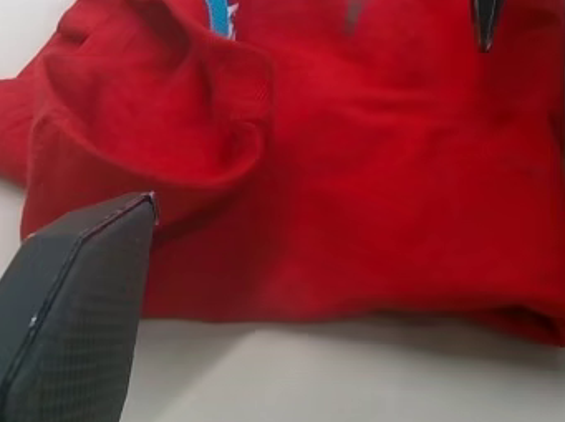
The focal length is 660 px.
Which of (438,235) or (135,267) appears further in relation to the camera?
(438,235)

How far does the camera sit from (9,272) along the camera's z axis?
0.238 feet

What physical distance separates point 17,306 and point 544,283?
146mm

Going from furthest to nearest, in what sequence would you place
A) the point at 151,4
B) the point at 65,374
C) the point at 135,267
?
the point at 151,4
the point at 135,267
the point at 65,374

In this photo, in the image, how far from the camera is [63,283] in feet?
0.227

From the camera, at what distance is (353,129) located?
0.758 feet

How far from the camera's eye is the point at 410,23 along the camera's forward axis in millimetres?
275

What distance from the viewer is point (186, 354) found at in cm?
18.1

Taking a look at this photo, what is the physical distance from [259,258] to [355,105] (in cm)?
7.7

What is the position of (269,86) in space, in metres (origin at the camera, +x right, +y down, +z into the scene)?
(-0.005, -0.041, 0.216)

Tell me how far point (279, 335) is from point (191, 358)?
0.080ft

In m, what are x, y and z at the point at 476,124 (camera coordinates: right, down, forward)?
(0.069, -0.031, 0.230)

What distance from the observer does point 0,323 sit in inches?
2.55

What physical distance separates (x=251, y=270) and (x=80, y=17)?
15.6 centimetres

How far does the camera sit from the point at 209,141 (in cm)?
21.5

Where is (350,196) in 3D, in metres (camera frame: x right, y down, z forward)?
(0.022, -0.005, 0.210)

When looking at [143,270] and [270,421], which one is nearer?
[143,270]

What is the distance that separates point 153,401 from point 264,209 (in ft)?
0.216

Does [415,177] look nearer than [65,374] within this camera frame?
No

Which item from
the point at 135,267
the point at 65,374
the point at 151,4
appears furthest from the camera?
the point at 151,4

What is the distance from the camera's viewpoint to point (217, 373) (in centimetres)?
17.6

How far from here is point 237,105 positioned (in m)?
0.213

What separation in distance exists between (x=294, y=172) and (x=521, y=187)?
7.3 cm
